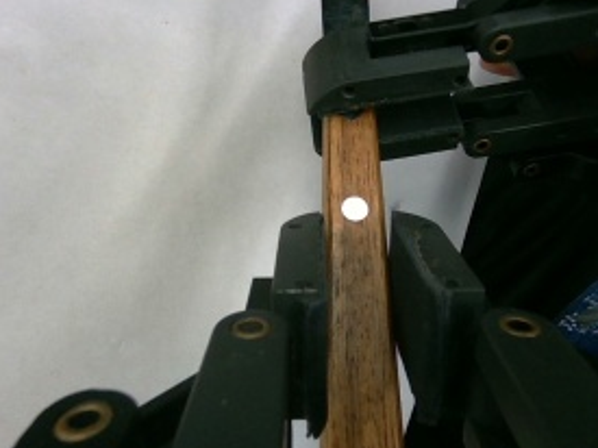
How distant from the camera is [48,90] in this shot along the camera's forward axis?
0.589 feet

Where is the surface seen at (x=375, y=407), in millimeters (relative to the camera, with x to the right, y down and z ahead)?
(13, 30, 77)

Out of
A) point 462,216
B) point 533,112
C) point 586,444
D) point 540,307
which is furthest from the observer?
point 540,307

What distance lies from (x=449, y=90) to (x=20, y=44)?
0.556 feet

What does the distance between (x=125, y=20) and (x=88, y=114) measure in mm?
47

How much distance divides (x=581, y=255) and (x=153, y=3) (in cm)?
25.9

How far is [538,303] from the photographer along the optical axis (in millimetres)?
251

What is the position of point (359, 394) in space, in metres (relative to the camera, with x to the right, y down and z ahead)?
(0.010, 0.029, 0.079)

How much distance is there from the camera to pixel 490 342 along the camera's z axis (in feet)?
0.208

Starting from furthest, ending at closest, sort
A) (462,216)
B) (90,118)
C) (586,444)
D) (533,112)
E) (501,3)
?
(462,216)
(90,118)
(533,112)
(501,3)
(586,444)

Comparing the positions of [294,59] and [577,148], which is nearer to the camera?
[577,148]

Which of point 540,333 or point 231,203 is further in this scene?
point 231,203

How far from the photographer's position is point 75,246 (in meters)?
0.163

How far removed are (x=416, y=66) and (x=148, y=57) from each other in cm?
13.7

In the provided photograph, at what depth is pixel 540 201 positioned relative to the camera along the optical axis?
28.3cm

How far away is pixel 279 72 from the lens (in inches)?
8.04

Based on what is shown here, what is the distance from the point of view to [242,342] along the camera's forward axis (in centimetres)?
6.5

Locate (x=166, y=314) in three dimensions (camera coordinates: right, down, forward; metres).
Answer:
(-0.045, 0.031, 0.162)

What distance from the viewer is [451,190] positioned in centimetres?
20.4

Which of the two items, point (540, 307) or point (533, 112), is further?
point (540, 307)

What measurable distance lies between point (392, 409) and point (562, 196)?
262 mm

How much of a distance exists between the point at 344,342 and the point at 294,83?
147 mm

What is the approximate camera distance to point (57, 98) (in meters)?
0.179
